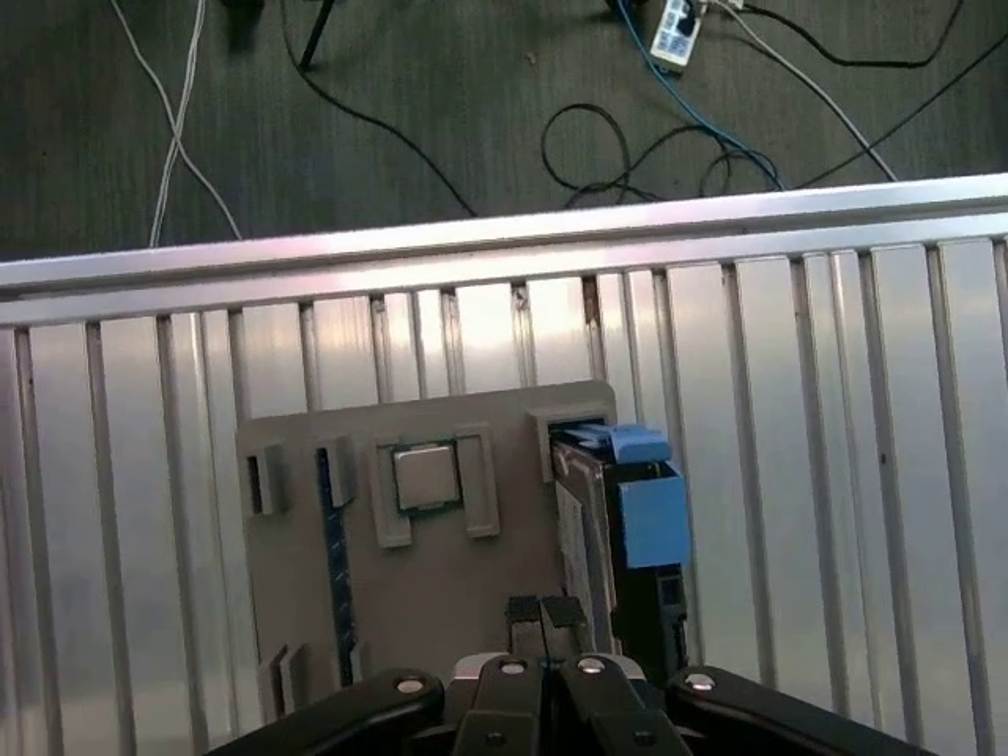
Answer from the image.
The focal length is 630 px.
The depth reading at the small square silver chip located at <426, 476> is 33.1 cm.
